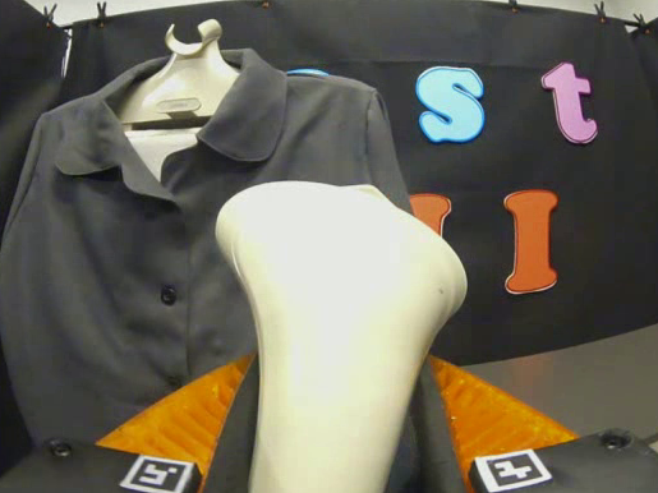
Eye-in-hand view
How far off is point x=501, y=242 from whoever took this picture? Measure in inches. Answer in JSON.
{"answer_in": 44.0}
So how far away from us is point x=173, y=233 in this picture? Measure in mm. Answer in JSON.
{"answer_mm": 387}
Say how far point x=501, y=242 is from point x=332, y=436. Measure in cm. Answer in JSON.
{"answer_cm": 112.6}
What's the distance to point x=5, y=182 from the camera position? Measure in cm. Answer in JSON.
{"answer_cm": 88.1}
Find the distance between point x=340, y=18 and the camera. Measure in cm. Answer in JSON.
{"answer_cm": 112.0}
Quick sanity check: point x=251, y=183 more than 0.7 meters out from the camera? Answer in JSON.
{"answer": false}
